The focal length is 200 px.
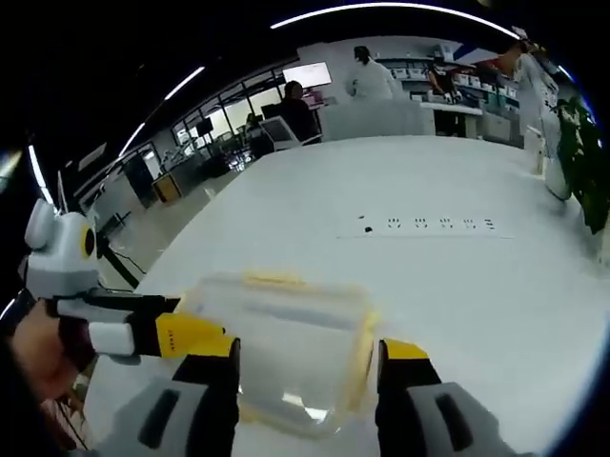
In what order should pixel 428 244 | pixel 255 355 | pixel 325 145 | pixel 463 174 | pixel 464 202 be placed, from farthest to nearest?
1. pixel 325 145
2. pixel 463 174
3. pixel 464 202
4. pixel 428 244
5. pixel 255 355

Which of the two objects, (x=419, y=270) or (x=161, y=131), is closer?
(x=419, y=270)

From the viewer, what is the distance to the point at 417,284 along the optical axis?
0.197m

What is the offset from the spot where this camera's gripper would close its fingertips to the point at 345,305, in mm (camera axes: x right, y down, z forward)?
(30, 10, 76)

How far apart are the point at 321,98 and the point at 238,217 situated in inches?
96.65

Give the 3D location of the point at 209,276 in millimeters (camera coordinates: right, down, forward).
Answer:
(-161, 55, 305)

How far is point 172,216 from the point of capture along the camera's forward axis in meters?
2.930

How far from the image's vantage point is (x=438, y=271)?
0.198 m

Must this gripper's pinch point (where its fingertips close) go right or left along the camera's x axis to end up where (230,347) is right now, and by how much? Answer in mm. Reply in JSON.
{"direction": "left", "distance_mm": 51}

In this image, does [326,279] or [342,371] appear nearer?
[342,371]

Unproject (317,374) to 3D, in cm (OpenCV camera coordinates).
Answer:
(1.1, 11.8, 15.3)

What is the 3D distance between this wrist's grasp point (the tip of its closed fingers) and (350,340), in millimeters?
63

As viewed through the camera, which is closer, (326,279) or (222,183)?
(326,279)

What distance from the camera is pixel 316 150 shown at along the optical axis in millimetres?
709

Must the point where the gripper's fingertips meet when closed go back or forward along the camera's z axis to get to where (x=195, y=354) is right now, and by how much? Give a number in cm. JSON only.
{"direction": "back", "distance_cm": 4.9}

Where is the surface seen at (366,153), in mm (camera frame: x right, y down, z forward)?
(184, -275, 552)

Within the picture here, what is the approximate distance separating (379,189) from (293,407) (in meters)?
0.376

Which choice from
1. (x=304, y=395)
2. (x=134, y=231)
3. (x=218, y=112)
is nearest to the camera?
(x=304, y=395)

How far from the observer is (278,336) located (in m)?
0.193

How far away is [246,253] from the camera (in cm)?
32.6

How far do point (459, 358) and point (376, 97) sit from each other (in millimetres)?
2048

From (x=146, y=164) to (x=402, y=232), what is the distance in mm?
6066

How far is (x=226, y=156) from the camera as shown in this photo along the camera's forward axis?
3876 mm

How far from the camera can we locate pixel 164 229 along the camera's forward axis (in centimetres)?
258.8

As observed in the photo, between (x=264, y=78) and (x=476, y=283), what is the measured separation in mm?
5092

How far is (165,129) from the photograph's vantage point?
3903 millimetres

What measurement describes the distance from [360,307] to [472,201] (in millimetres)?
292
